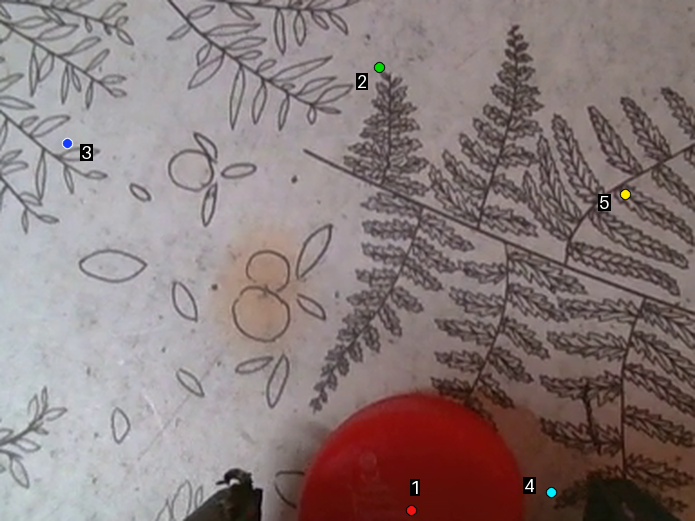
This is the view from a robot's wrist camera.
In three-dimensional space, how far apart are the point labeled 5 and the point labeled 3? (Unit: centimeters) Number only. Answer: 8
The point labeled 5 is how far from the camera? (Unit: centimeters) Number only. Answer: 10
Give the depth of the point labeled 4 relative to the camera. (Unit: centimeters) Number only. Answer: 9
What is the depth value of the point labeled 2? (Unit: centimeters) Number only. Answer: 10
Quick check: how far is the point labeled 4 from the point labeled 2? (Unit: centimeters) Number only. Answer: 7
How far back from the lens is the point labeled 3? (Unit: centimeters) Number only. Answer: 11
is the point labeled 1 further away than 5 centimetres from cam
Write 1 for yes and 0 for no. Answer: 1
